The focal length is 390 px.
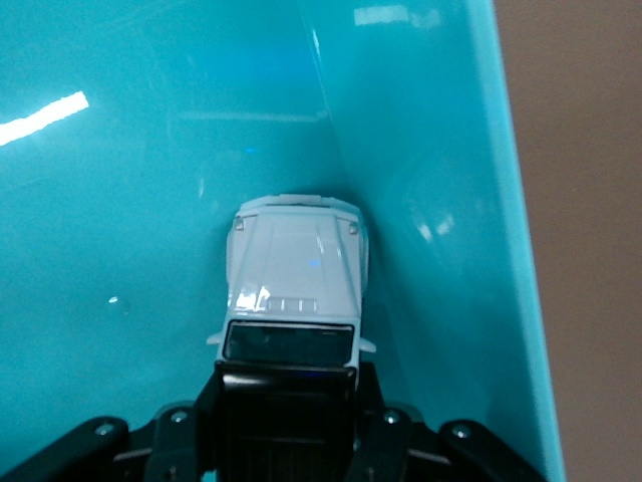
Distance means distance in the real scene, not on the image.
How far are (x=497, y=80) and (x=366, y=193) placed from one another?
0.083 metres

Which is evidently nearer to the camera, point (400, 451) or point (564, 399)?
point (400, 451)

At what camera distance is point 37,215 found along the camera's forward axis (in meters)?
0.153

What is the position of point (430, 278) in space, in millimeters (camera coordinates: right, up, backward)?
(36, -12, -131)

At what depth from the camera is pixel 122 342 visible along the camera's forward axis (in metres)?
0.172

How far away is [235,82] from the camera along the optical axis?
0.152 metres

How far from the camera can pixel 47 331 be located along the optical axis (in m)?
0.166

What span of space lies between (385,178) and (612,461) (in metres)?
0.242

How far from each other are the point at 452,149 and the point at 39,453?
13.1 cm

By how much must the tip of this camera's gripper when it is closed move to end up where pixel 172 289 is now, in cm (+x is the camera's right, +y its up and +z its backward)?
(-5.5, 3.9, -0.5)

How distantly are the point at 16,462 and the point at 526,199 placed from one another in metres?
0.269

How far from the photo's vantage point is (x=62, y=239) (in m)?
0.157

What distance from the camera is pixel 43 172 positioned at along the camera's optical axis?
0.150m

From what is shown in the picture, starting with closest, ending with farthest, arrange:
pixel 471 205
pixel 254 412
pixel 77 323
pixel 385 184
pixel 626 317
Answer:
1. pixel 471 205
2. pixel 254 412
3. pixel 385 184
4. pixel 77 323
5. pixel 626 317

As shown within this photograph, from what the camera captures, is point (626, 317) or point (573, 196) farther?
point (626, 317)

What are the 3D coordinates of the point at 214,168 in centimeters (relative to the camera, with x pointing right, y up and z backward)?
(-4.5, 3.0, -15.9)

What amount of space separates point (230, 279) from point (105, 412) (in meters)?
0.105

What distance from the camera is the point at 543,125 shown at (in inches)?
6.89

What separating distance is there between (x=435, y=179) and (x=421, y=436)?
0.243ft

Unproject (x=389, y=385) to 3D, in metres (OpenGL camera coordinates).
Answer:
(0.033, -0.072, -0.195)

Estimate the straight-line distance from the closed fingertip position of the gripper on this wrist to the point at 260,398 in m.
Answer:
0.050

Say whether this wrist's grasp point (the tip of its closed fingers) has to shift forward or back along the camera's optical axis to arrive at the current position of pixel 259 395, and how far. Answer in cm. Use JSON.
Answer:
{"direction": "back", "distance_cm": 4.7}

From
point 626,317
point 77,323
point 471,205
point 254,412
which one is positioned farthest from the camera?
point 626,317

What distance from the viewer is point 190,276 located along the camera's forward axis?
0.169 metres

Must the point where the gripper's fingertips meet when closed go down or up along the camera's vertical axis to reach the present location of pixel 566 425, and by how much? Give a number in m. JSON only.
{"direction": "down", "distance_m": 0.047}

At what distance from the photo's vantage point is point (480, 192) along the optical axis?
9.0 cm

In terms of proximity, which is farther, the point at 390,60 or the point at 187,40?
the point at 187,40
